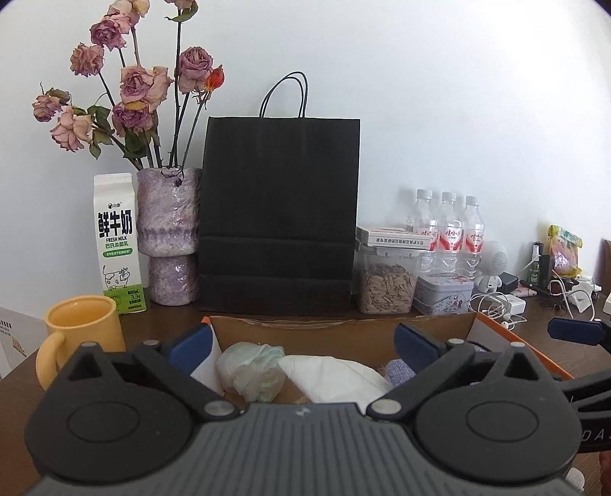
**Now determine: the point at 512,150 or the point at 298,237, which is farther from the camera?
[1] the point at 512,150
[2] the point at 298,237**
1

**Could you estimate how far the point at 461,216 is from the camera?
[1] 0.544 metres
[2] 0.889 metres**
1

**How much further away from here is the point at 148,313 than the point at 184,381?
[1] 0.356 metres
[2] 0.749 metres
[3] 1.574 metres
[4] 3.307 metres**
1

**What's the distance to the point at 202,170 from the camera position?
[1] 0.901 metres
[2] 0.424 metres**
2

